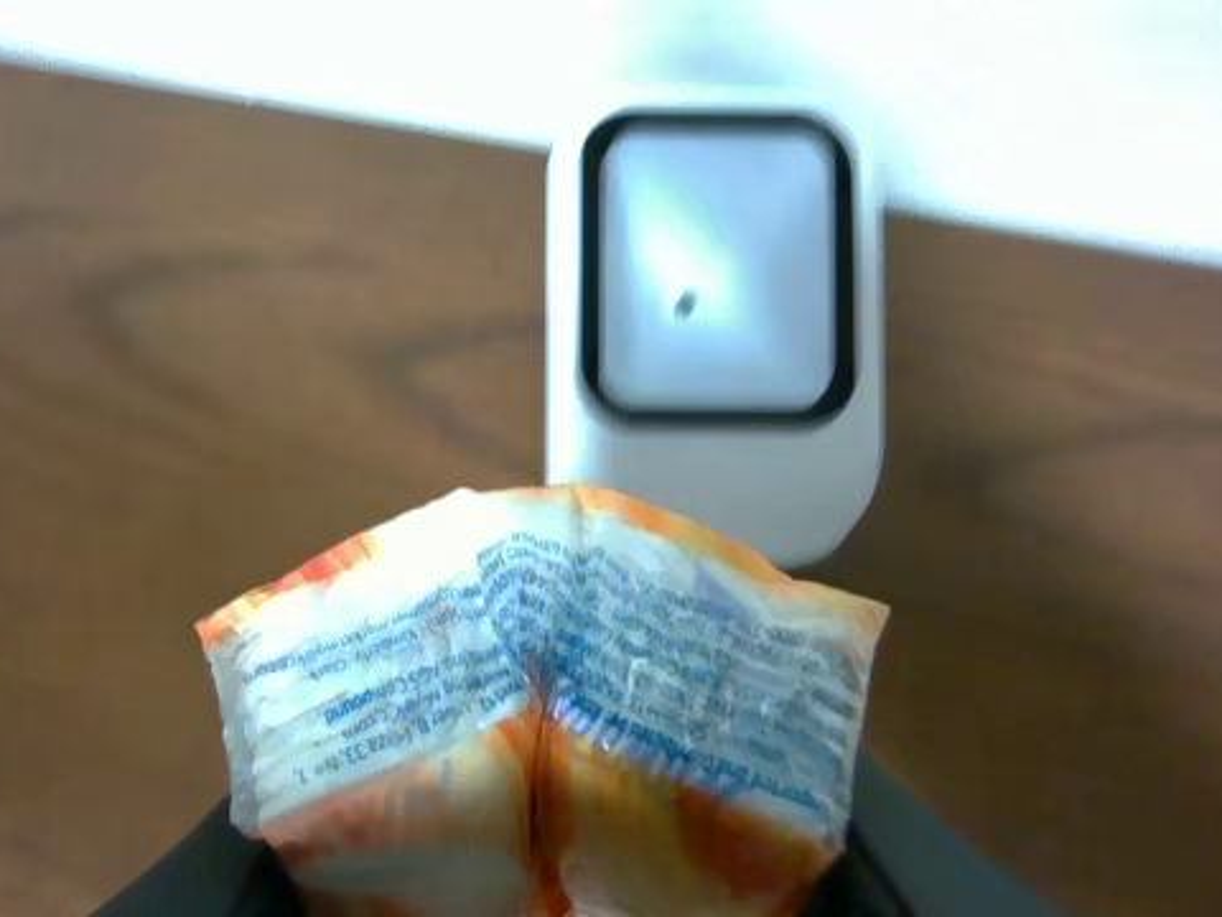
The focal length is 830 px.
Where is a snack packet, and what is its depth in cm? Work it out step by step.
Location: (543, 689)
Endpoints: (220, 701), (864, 701)
Size in the image = 864 − 220 = 644 px
Actual size ≈ 5.5 cm
Depth = focal length × actual size ÷ size in the image = 830 × 5.5 ÷ 644 = 7.1 cm
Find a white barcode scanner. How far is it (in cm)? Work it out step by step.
Location: (714, 205)
Endpoints: (548, 327), (882, 327)
Size in the image = 882 − 548 = 334 px
Actual size ≈ 9.2 cm
Depth = focal length × actual size ÷ size in the image = 830 × 9.2 ÷ 334 = 22.9 cm
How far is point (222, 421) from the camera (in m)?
0.29
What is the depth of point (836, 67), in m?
0.33
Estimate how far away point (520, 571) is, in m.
0.08
